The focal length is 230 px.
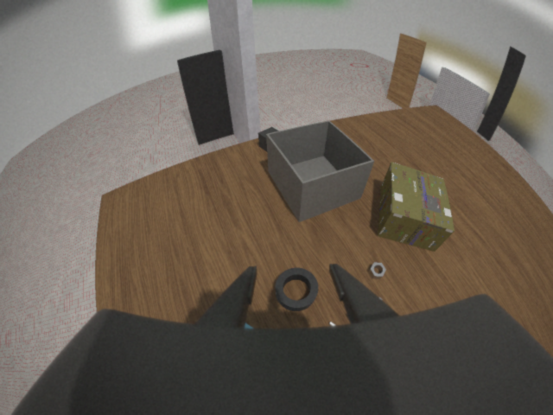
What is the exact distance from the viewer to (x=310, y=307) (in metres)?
0.25

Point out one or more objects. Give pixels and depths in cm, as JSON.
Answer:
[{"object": "nut", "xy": [379, 268], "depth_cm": 26.9}, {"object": "bin", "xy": [314, 161], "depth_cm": 40.5}, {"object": "box", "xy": [414, 208], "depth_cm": 26.2}]

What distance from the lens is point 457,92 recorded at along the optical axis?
152.5 cm

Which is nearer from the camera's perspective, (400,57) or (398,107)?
(400,57)

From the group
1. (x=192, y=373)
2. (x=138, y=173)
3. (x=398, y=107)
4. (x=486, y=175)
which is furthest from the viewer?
(x=398, y=107)

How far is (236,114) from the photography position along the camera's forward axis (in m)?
1.50

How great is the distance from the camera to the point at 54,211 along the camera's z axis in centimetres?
133.4

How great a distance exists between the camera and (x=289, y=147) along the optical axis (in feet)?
1.20

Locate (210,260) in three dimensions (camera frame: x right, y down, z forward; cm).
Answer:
(-8.8, 7.1, 28.7)

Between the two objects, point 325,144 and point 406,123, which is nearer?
point 325,144

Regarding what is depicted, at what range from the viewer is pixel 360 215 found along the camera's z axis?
32.9cm

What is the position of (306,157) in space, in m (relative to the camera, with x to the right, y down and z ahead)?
(0.054, -0.090, 0.400)

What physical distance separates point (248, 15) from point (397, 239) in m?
1.14

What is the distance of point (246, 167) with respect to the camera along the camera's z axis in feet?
1.32

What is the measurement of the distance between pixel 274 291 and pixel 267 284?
12 millimetres

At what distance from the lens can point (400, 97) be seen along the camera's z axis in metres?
2.18

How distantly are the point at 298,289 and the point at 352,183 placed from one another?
0.16m

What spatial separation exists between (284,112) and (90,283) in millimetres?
2113
